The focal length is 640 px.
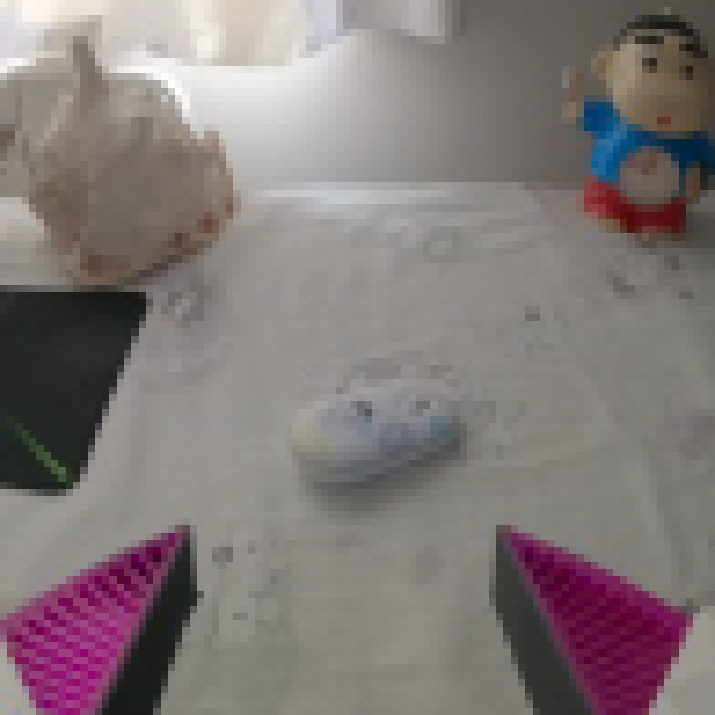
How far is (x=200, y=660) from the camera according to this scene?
271mm

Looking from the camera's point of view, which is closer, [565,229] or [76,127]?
[76,127]

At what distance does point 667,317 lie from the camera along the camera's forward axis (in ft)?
1.623

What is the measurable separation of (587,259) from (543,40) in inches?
15.71

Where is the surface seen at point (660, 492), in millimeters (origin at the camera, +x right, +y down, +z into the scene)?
(185, 86, 356)

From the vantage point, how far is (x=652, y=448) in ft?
1.257

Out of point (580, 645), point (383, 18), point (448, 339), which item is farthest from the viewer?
point (383, 18)

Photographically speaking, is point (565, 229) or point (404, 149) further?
point (404, 149)

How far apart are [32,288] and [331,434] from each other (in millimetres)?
311

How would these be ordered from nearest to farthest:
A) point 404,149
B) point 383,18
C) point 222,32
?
point 222,32
point 383,18
point 404,149

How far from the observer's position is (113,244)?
1.615ft

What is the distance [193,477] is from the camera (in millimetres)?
357

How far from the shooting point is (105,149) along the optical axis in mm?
462

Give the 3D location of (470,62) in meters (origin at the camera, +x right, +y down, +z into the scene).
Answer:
(0.155, -0.396, 0.788)

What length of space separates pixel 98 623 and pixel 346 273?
1.449ft

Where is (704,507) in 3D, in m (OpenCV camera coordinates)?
(0.212, 0.097, 0.344)

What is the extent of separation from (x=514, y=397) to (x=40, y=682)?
0.371 meters

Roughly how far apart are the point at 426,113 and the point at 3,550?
2.474ft

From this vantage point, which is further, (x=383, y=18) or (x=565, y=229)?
(x=383, y=18)

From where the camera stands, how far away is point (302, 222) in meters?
0.597

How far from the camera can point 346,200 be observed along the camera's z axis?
2.082 ft

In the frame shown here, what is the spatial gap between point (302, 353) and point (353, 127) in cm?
50.7

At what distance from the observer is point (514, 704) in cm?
25.8
